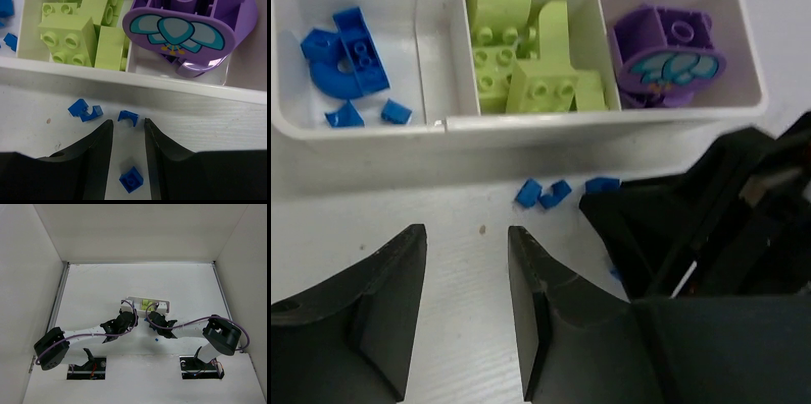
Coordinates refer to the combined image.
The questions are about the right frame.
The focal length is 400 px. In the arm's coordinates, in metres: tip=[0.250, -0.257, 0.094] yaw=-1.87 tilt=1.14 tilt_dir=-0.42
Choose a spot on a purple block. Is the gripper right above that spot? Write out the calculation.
Purple block: pixel (667, 54)
Where the gripper would land: (438, 252)
Error right in the image ≈ 0.110 m
Error up in the image ≈ 0.102 m
Image right, in the arm's axes = (cos(yaw), sin(yaw)) = (cos(-1.87), sin(-1.87)) = (-0.295, -0.956)
Image up, in the arm's axes = (-sin(yaw), cos(yaw)) = (0.956, -0.295)
Move = error right × image right + error up × image up = 0.110 × (-0.295, -0.956) + 0.102 × (0.956, -0.295) = (0.065, -0.135) m
Target = tip + move = (0.250, -0.257) + (0.065, -0.135) = (0.315, -0.392) m
Distance to move = √(0.065² + (-0.135)²) = 0.150 m
Lined up (within 0.02 m)? 0.150 ≥ 0.02, so no
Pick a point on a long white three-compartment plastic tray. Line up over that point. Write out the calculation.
Long white three-compartment plastic tray: pixel (567, 125)
Where the gripper would land: (438, 252)
Error right in the image ≈ 0.054 m
Error up in the image ≈ 0.060 m
Image right, in the arm's axes = (cos(yaw), sin(yaw)) = (cos(-1.87), sin(-1.87)) = (-0.295, -0.956)
Image up, in the arm's axes = (-sin(yaw), cos(yaw)) = (0.956, -0.295)
Move = error right × image right + error up × image up = 0.054 × (-0.295, -0.956) + 0.060 × (0.956, -0.295) = (0.041, -0.069) m
Target = tip + move = (0.250, -0.257) + (0.041, -0.069) = (0.291, -0.326) m
Distance to move = √(0.041² + (-0.069)²) = 0.080 m
Lined up already (within 0.02 m)? 0.080 ≥ 0.02, so no
